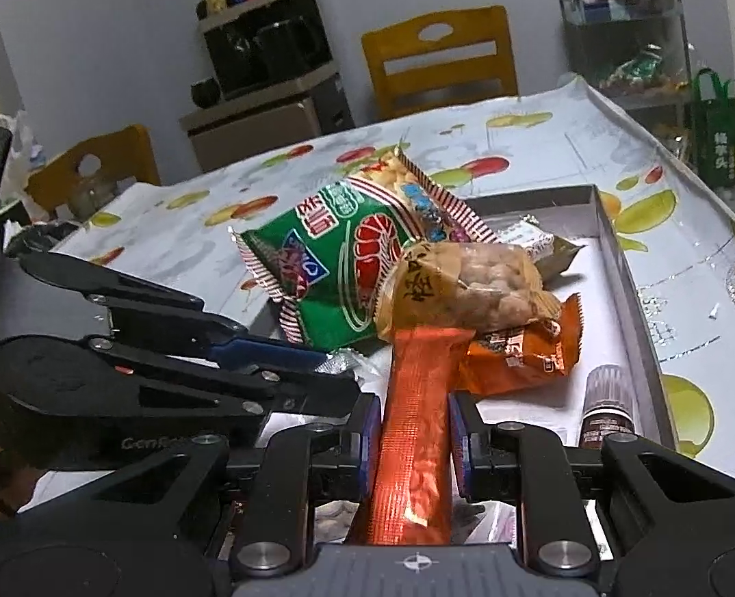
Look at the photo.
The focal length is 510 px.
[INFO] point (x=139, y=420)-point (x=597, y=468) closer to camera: point (x=597, y=468)
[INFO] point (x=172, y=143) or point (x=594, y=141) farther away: point (x=172, y=143)
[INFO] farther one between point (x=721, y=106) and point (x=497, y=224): point (x=721, y=106)
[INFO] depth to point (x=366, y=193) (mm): 271
